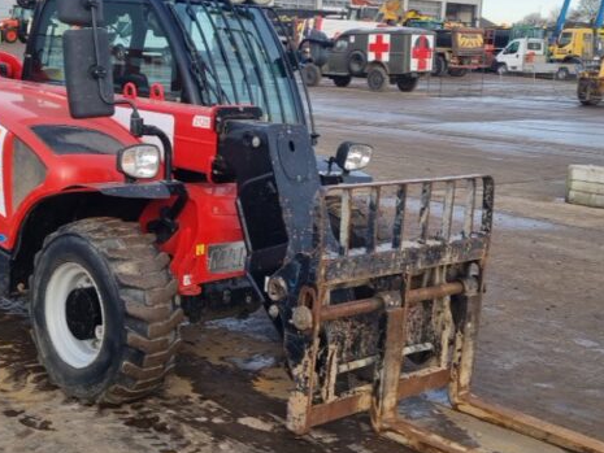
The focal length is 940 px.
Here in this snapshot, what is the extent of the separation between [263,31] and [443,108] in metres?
22.6

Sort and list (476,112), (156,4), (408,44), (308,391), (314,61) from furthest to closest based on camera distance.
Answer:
(408,44), (476,112), (314,61), (156,4), (308,391)

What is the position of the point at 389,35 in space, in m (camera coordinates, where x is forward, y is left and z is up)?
(34.46, -3.18, 6.99)

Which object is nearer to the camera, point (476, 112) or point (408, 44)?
point (476, 112)

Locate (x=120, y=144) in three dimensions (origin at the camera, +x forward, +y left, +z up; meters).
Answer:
(4.72, 0.92, 0.42)

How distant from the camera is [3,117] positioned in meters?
4.90

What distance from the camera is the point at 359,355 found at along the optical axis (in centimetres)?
426

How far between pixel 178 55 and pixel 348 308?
1.77 meters

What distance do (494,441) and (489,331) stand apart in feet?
6.36

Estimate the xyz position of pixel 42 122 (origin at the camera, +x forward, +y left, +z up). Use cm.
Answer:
(480, 135, 54)

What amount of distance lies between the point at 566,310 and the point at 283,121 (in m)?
2.90

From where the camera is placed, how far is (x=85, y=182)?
448cm

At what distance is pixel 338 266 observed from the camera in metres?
4.02

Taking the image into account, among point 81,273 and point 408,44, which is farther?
point 408,44

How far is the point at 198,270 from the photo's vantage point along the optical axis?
4.63m

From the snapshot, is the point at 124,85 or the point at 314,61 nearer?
the point at 124,85

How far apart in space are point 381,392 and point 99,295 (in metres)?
1.37

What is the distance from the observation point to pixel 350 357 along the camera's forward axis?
4.23 metres

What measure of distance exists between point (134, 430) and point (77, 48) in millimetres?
1779

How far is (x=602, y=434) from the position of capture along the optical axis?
4.81m

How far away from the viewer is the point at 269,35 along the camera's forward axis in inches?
221

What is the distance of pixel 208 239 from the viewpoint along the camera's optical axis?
4.62 m

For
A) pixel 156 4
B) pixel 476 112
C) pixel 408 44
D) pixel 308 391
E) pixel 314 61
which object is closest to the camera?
pixel 308 391
